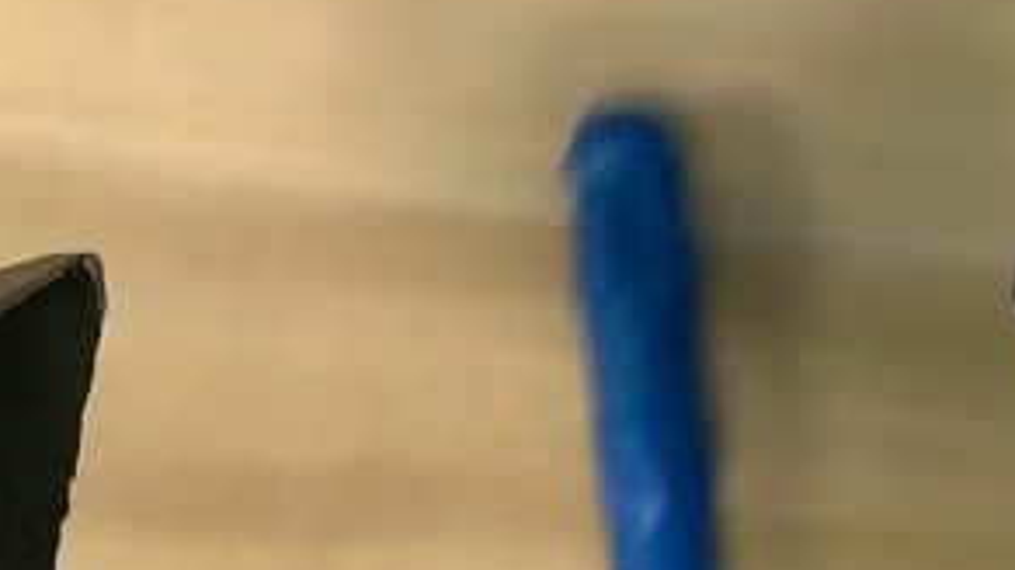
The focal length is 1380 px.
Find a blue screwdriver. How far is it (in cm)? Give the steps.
Location: (648, 397)
Endpoints: (611, 559), (711, 551)
Size in pixels = sqrt((711 - 611)^2 + (559 - 551)^2) = 100 px
Actual size: about 1.4 cm
Depth = focal length * actual size / size in pixels = 1380 * 1.4 / 100 = 19.3 cm
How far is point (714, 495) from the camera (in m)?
0.196
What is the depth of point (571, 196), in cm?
21.1
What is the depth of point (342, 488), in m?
0.199
